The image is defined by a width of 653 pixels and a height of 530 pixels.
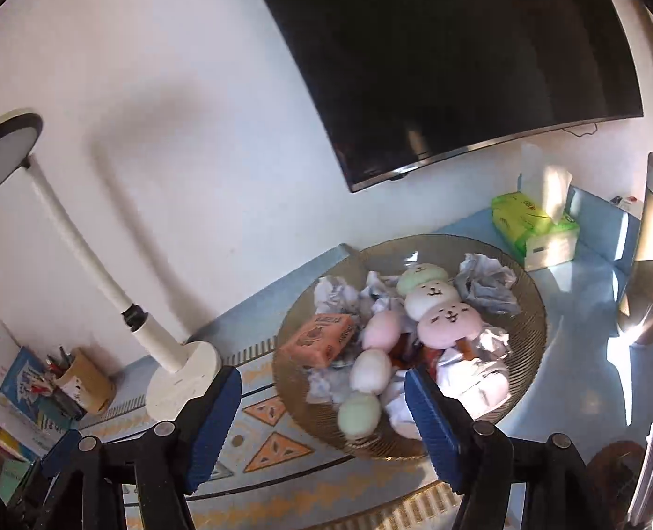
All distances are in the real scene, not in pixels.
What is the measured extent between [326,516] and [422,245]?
31.8 cm

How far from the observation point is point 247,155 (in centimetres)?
36.9

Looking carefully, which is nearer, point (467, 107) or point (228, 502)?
point (228, 502)

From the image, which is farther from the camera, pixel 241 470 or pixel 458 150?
pixel 458 150

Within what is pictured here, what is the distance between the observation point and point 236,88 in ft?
1.05

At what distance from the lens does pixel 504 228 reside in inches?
14.66

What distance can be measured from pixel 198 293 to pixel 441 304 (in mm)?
377

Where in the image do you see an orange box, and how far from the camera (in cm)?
[322,340], 24.1 cm

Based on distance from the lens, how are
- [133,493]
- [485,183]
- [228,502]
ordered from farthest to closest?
1. [485,183]
2. [133,493]
3. [228,502]

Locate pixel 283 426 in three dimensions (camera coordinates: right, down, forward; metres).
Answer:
(-0.048, 0.180, 0.284)

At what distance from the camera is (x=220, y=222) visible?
0.40 m

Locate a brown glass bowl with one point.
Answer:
(532, 309)

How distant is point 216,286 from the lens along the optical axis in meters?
0.45

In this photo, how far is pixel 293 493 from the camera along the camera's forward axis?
0.21 m

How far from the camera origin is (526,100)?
296 mm

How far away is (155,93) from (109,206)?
0.592 feet

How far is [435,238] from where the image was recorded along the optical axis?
13.36 inches

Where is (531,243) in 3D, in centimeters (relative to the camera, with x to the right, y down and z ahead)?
(26.6, -3.5, 30.8)

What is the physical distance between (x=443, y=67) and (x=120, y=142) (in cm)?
43.4

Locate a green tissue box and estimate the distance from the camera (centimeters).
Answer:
[535,225], 30.7 centimeters
